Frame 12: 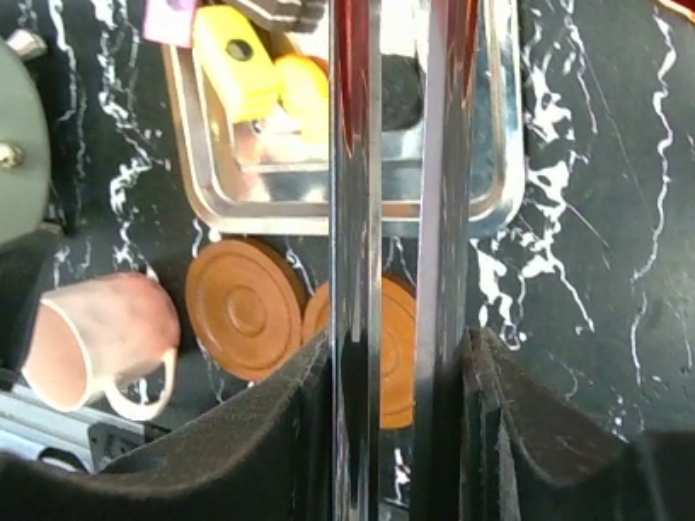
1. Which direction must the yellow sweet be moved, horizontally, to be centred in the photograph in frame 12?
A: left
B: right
B
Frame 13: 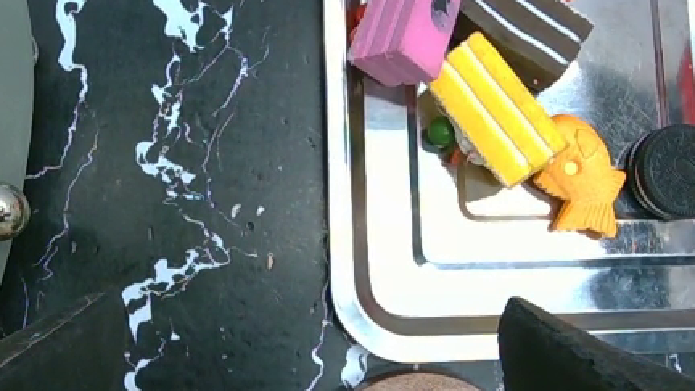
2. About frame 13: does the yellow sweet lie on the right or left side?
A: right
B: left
A
